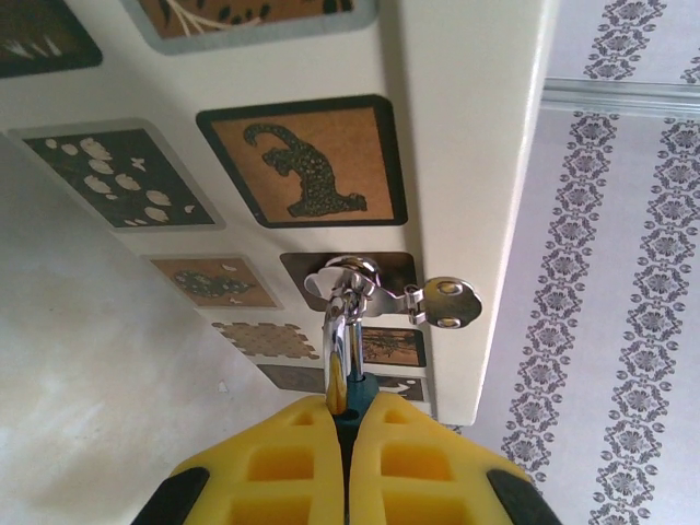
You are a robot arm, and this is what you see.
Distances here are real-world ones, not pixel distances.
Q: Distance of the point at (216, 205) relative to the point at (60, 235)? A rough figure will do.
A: around 7 cm
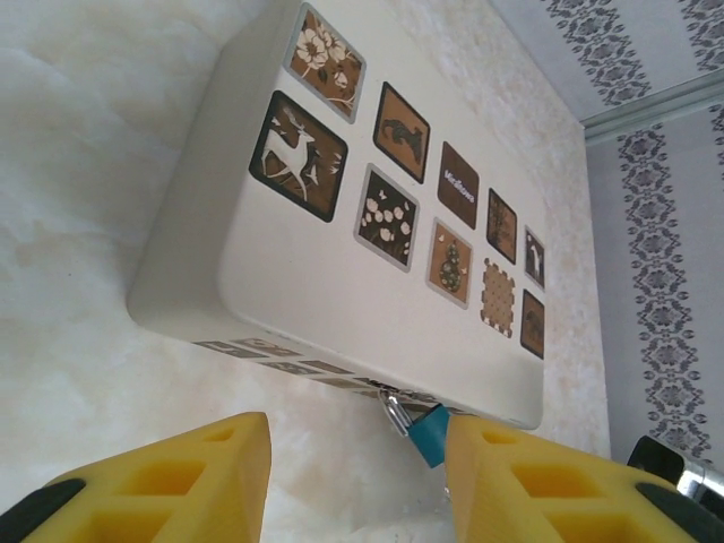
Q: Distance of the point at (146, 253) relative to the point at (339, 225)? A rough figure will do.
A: around 9 cm
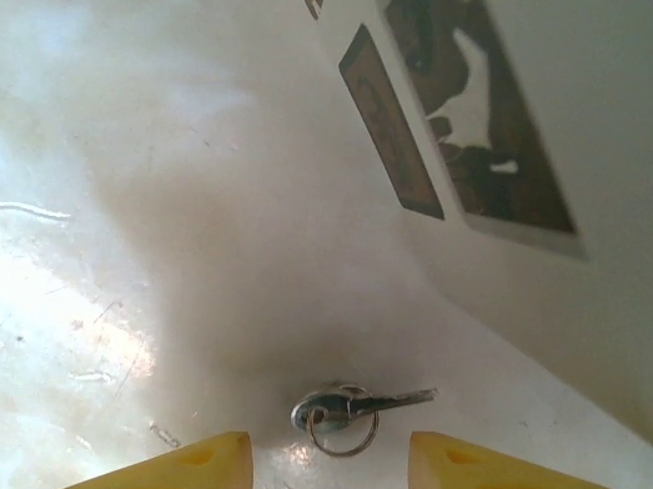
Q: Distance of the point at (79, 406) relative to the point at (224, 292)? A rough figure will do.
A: around 4 cm
